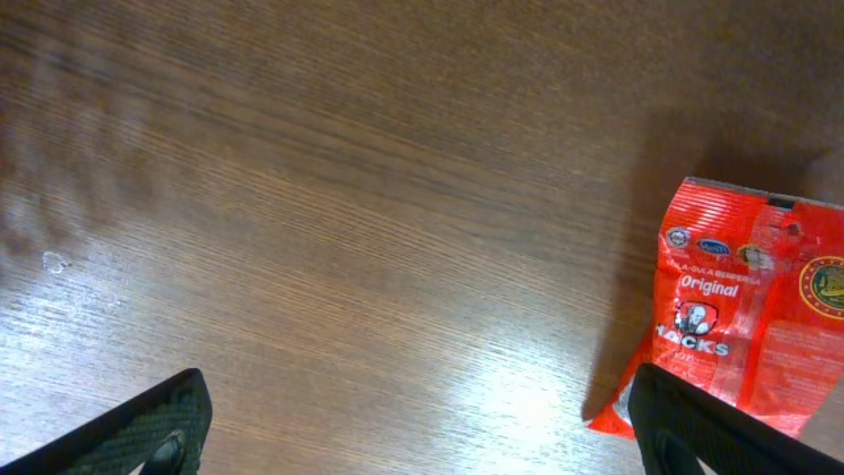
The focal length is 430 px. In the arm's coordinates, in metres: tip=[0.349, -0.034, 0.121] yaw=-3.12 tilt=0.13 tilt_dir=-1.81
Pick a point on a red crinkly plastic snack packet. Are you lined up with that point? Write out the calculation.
Red crinkly plastic snack packet: pixel (745, 335)
Going straight down, the gripper lands at: (412, 222)
Error right in the picture ≈ 0.153 m
Error up in the picture ≈ -0.040 m
Picture right, in the arm's axes = (cos(yaw), sin(yaw)) = (cos(-3.12), sin(-3.12)) = (-1.000, -0.022)
Picture up, in the arm's axes = (-sin(yaw), cos(yaw)) = (0.022, -1.000)
Move = error right · picture right + error up · picture up = 0.153 · (-1.000, -0.022) + (-0.040) · (0.022, -1.000) = (-0.154, 0.037) m
Target = tip + move = (0.349, -0.034) + (-0.154, 0.037) = (0.195, 0.003) m
Distance to move = √((-0.154)² + 0.037²) = 0.158 m
Lined up (within 0.02 m)? 0.158 ≥ 0.02, so no
